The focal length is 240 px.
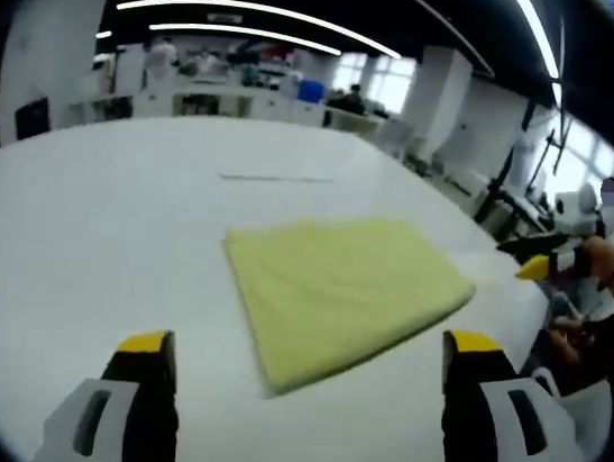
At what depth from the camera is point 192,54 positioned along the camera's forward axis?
13.390ft

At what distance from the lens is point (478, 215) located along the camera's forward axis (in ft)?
2.719

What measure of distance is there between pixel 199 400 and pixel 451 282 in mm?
401

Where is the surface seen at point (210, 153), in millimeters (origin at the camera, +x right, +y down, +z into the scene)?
(-243, -196, 546)

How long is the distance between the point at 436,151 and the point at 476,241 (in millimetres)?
4040

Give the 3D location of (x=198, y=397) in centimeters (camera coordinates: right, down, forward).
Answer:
(-9.0, 13.7, 14.7)

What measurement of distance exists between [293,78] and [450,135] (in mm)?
3319

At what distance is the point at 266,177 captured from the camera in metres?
0.499

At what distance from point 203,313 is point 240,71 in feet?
20.050

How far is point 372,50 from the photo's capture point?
15.383 ft

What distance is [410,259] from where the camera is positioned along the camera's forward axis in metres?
0.377

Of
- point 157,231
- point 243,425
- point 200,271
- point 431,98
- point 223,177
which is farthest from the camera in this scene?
point 431,98

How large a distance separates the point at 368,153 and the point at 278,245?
755 millimetres

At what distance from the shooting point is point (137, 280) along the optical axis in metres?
0.217

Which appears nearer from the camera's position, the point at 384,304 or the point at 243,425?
the point at 243,425

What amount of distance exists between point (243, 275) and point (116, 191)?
31.1cm

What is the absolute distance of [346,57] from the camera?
5160mm

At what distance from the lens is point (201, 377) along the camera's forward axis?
162mm

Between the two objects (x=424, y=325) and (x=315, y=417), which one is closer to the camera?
(x=315, y=417)

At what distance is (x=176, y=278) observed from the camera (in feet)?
0.786

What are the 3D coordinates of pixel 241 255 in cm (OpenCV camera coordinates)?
(-8.2, 3.1, 29.2)

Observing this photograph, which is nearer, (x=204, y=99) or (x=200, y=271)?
(x=200, y=271)

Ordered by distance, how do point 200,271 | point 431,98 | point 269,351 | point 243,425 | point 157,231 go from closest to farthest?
point 243,425, point 269,351, point 200,271, point 157,231, point 431,98
